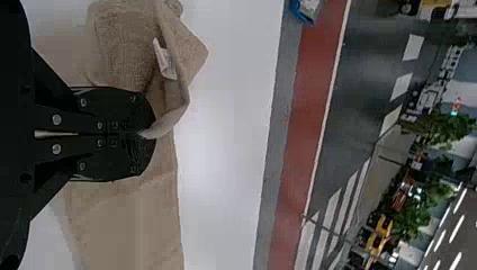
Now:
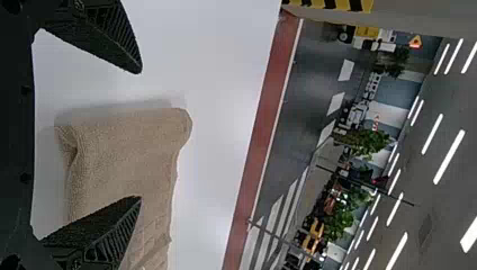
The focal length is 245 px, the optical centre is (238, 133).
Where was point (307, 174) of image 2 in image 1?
[369, 167]
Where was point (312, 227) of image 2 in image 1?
[378, 225]
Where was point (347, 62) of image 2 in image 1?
[413, 37]
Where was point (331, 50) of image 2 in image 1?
[390, 25]
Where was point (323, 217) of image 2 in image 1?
[392, 214]
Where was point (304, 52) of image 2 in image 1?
[355, 32]
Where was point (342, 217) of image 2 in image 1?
[416, 215]
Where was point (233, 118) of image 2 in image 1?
[239, 102]
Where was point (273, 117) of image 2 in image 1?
[324, 106]
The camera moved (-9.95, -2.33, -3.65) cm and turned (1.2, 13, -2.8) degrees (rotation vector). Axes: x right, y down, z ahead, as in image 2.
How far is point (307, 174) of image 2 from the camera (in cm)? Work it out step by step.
Same point in image 1: (369, 167)
Lens distortion: small
Corrected for the turn = (369, 167) rotated by (-1.2, -13, 2.8) degrees = (303, 174)
Shift in x = 303 − 307 = -4 px, too small to triangulate
Depth by eye ≈ 679.8 cm
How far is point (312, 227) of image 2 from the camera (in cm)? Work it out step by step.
Same point in image 1: (378, 225)
Lens distortion: small
Corrected for the turn = (378, 225) rotated by (-1.2, -13, 2.8) degrees = (308, 227)
Shift in x = 308 − 312 = -4 px, too small to triangulate
Depth by eye ≈ 895.8 cm
